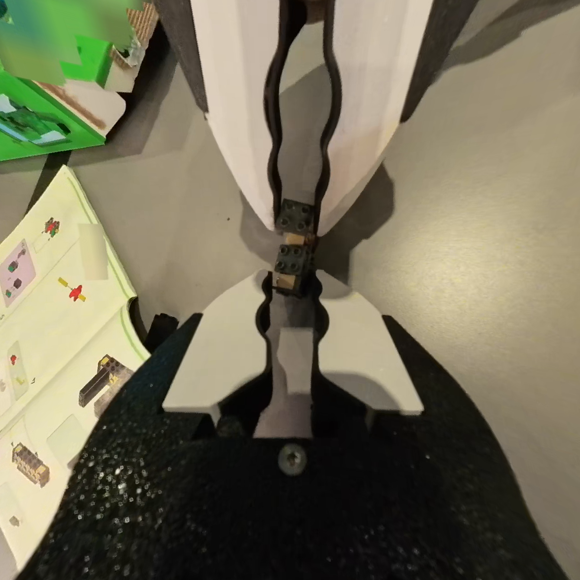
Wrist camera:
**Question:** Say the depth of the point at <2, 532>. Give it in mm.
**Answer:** Roughly 187 millimetres.

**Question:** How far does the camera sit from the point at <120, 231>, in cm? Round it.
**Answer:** Roughly 22 centimetres.

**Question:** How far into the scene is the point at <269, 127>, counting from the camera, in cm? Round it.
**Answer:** Roughly 9 centimetres.

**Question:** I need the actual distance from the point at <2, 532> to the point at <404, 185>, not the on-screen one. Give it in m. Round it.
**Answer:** Roughly 0.38 metres.

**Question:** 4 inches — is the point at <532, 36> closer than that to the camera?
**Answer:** No.

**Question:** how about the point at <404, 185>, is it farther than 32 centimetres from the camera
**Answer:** No.

